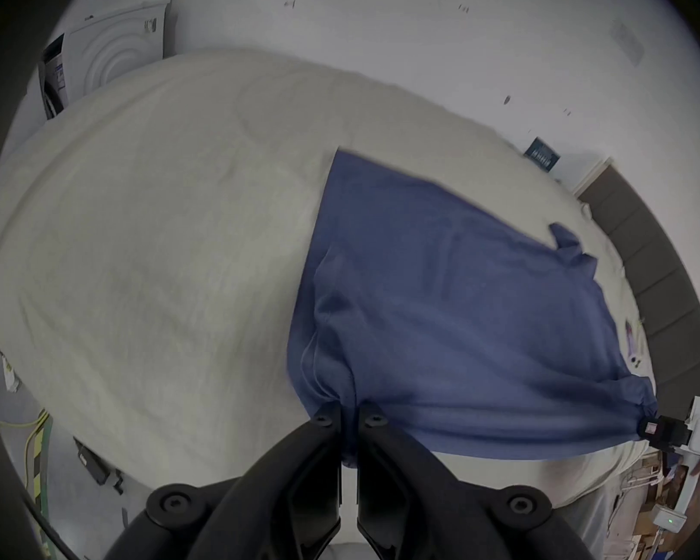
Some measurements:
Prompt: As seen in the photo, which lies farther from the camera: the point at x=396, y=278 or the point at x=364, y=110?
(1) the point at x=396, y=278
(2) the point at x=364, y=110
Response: 2

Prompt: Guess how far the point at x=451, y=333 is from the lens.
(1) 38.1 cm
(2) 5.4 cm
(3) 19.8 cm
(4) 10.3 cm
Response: 3

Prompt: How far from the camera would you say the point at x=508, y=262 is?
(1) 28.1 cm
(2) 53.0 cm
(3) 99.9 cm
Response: 1

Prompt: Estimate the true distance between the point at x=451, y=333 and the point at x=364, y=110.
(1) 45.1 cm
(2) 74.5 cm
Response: 1

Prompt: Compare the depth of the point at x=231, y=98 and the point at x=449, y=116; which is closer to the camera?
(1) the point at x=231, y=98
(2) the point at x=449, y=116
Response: 1

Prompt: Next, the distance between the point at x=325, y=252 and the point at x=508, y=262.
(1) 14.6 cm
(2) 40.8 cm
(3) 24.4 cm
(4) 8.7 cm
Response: 3

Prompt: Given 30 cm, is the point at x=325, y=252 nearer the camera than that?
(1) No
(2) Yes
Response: 2

